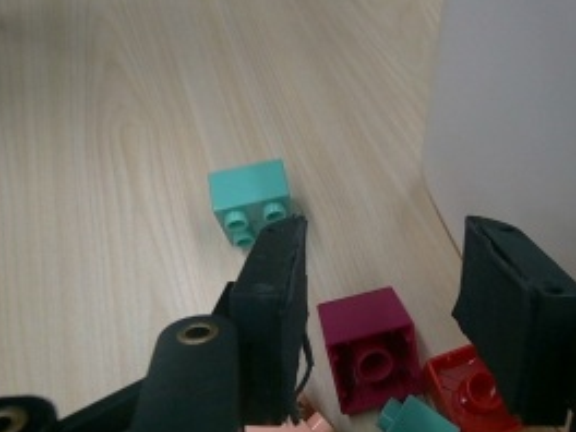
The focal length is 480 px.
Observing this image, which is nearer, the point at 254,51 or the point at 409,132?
the point at 409,132

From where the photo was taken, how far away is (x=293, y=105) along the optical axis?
0.844 ft

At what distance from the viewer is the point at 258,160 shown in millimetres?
243

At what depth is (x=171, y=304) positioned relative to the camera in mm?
210

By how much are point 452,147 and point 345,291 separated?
0.076m

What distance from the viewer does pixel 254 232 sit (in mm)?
211

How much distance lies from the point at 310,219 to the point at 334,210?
0.039ft

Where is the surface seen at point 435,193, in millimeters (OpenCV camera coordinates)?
(64, -10, 200)

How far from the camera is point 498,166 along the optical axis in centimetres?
13.3

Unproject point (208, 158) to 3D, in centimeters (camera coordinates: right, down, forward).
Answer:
(-3.9, -2.9, 24.7)

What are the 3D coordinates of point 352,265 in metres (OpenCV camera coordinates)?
(0.029, 0.022, 0.208)

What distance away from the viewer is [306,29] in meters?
0.286

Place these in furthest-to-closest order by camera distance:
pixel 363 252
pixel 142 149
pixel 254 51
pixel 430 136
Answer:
1. pixel 254 51
2. pixel 142 149
3. pixel 363 252
4. pixel 430 136

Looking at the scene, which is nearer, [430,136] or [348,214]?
[430,136]

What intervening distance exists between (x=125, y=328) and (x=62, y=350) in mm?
26

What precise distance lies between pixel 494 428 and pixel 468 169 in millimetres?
88

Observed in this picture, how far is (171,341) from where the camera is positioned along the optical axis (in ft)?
0.228

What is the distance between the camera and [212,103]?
0.265 meters

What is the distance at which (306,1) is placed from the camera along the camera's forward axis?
0.299 metres

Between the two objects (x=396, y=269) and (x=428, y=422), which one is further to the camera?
(x=396, y=269)

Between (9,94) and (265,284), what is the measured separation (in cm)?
27.2

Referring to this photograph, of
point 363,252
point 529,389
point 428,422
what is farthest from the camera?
point 363,252

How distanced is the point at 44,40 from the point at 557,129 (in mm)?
306
